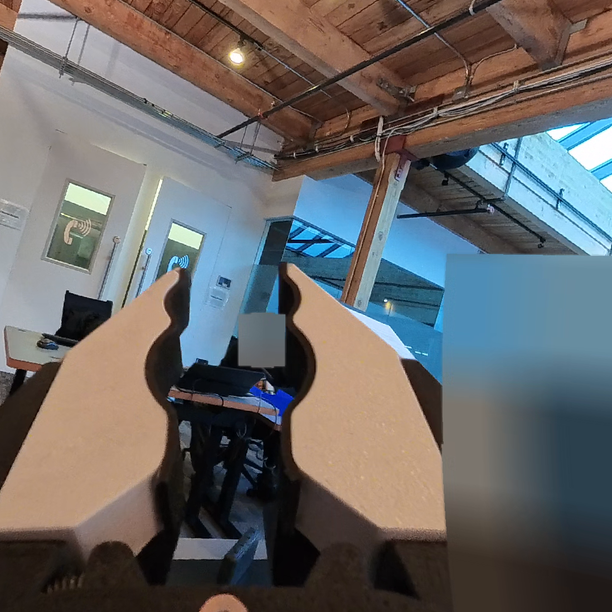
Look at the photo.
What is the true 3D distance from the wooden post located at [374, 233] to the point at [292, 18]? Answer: 1.73 meters.
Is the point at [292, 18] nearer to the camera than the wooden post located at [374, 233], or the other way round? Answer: The point at [292, 18].
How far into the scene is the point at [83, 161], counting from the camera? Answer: 4.13 meters.
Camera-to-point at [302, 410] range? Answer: 0.08 meters.
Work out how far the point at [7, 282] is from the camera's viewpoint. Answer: 3.84 meters.
